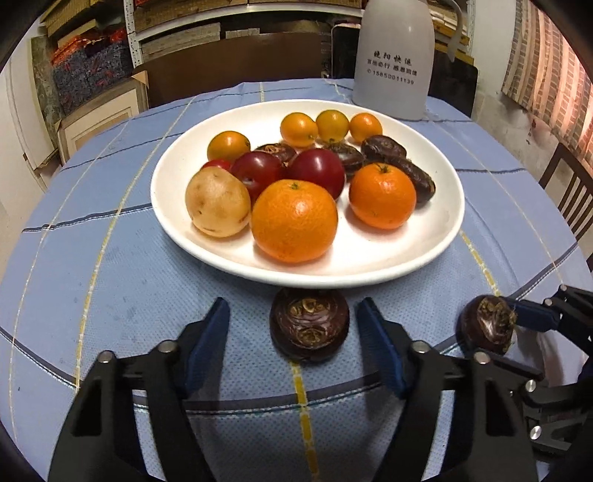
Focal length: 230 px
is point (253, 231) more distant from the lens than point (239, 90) no
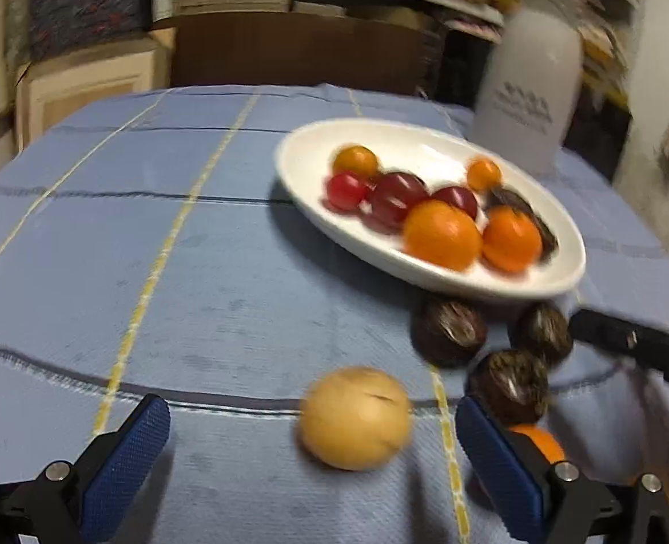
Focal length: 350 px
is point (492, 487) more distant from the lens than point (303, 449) no
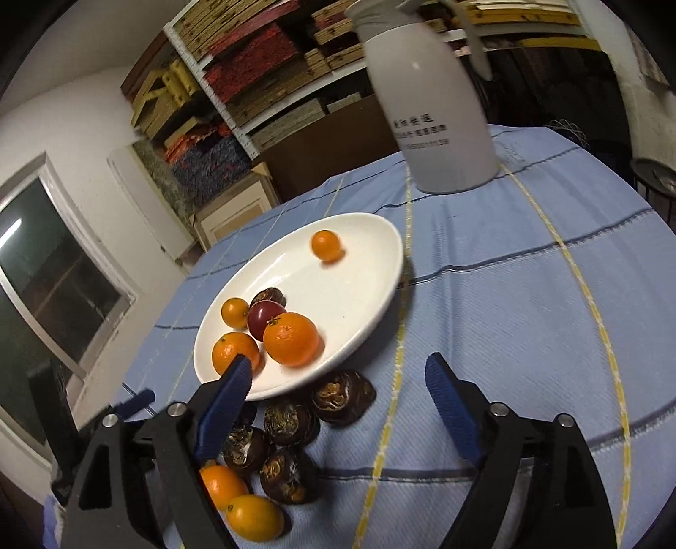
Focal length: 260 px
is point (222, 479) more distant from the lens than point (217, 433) yes
